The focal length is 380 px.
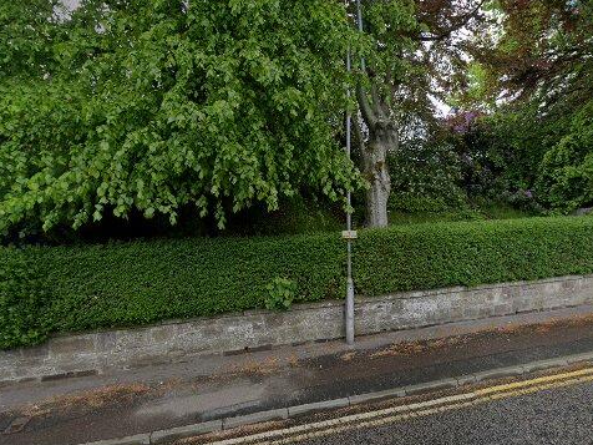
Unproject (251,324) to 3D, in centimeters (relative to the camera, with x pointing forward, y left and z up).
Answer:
(605, 72, -163)

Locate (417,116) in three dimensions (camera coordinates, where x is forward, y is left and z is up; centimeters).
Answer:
(1163, -375, 325)

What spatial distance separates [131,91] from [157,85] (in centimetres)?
29

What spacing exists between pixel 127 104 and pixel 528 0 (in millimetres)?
9859

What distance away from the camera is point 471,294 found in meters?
6.89

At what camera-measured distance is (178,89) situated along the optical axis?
4.01 metres

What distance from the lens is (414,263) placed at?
21.6 ft

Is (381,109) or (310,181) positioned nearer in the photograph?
(310,181)

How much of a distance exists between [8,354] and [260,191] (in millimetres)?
4240

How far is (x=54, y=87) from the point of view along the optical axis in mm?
4934

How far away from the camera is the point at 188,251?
19.1 feet

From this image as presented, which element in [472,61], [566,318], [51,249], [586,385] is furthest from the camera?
[472,61]

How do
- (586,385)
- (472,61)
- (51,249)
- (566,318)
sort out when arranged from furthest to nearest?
(472,61) → (566,318) → (51,249) → (586,385)

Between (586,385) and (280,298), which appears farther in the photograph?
(280,298)

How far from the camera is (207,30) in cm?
430

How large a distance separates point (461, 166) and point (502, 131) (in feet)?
6.94

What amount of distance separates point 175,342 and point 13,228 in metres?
3.06

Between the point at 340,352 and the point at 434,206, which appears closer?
the point at 340,352

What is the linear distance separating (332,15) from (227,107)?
6.89 ft

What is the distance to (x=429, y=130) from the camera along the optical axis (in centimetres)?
1177

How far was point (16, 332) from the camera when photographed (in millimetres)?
5150

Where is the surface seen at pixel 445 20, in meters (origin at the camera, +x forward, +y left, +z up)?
(8.78, -3.46, 4.68)

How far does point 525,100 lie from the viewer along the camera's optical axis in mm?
12114
